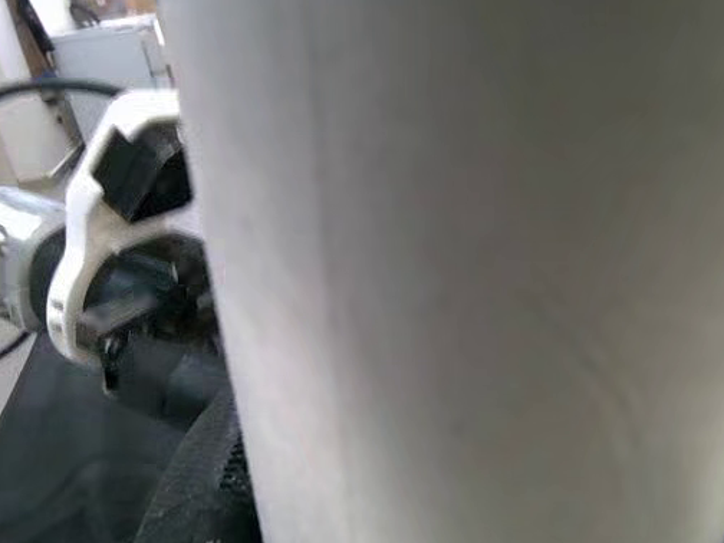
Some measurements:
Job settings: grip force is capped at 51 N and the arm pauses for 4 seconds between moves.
**Question:** With pixel [638, 397] as zero, what's the depth of pixel [69, 493]? No need to be exact. Don't use digits.
**Answer:** Nineteen centimetres.

**Question:** Is it the case that pixel [111, 164] is closer to the camera than the spot at pixel [502, 246]? Write 1 for yes and 0 for no.
**Answer:** 0

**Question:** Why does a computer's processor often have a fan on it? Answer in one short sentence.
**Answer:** The fan carries away heat so the processor doesn't get too hot.

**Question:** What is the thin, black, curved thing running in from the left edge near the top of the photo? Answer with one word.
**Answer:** Cable

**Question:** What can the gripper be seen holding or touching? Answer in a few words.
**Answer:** Nothing that can be clearly seen

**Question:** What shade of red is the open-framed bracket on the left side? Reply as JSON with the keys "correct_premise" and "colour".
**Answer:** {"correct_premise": false, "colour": "white"}

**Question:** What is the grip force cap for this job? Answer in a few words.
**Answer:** 51 N

